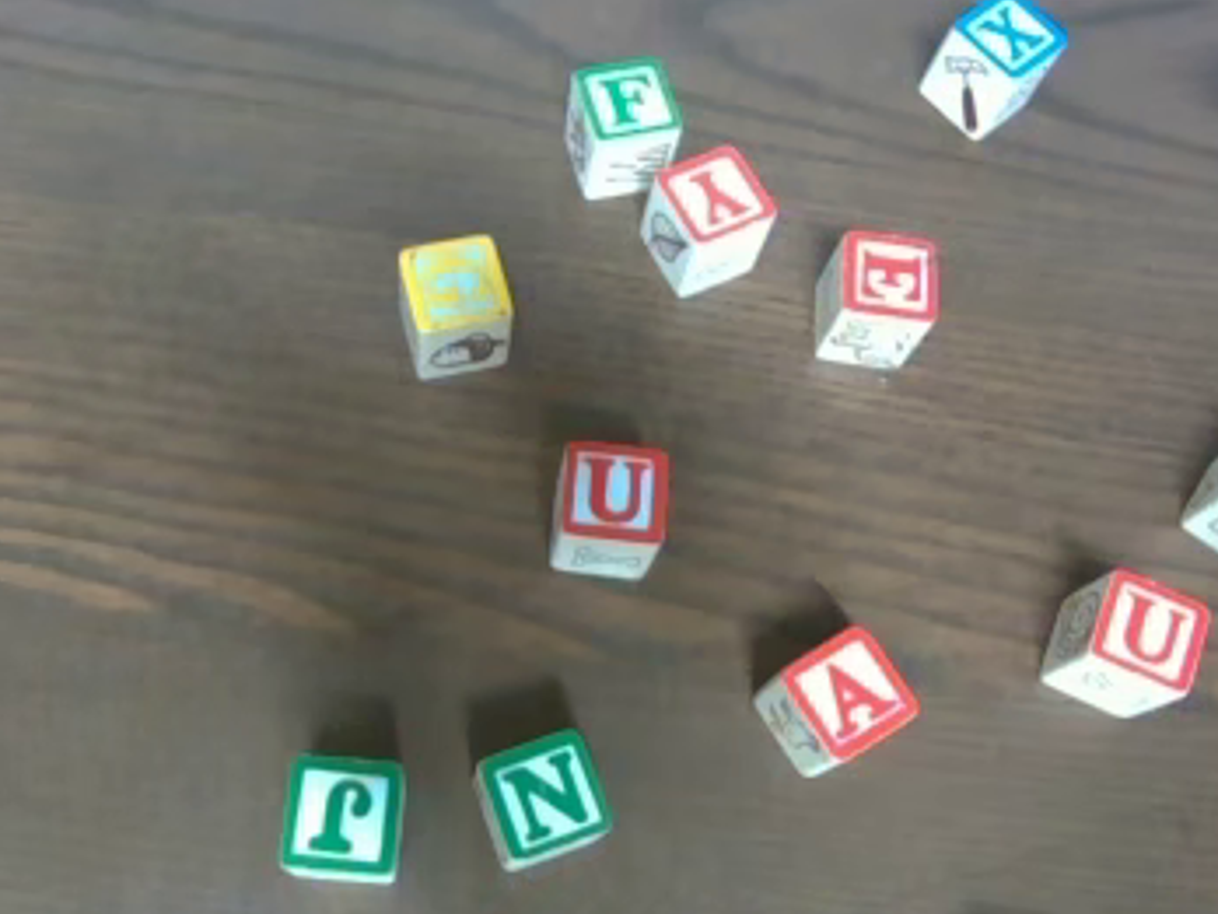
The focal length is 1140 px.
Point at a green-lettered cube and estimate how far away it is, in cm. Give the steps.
Location: (344, 796)
Endpoints: (338, 876), (348, 758)
Size in the image = √((348 − 338)² + (876 − 758)²) = 118 px
Real size ≈ 3.1 cm
Distance from the camera = focal length × real size ÷ size in the image = 1140 × 3.1 ÷ 118 = 29.9 cm
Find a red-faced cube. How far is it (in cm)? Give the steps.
Location: (834, 705)
Endpoints: (805, 654), (863, 746)
Size in the image = √((863 − 805)² + (746 − 654)²) = 109 px
Real size ≈ 3.0 cm
Distance from the camera = focal length × real size ÷ size in the image = 1140 × 3.0 ÷ 109 = 31.4 cm
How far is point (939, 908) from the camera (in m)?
0.331
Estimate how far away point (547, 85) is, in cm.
41.1
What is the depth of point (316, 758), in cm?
30.6
